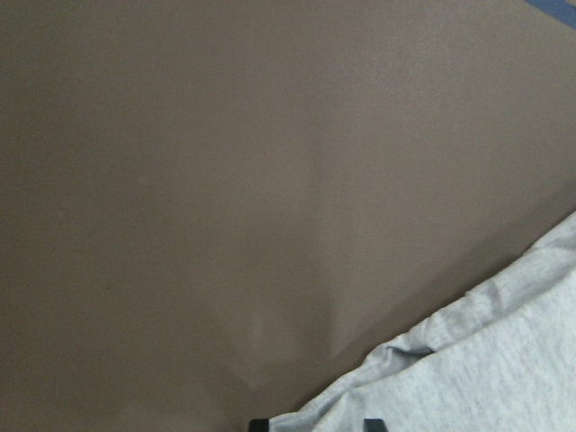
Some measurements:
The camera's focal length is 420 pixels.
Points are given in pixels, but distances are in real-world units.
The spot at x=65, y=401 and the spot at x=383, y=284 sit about 12.4 cm from each other.
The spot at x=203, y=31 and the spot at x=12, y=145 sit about 7.6 cm from each other.
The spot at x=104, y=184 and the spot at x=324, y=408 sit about 11.4 cm from each other.
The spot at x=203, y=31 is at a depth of 15.3 cm.
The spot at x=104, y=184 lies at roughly 14.6 cm from the camera.
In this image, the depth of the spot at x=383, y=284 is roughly 17.0 cm.
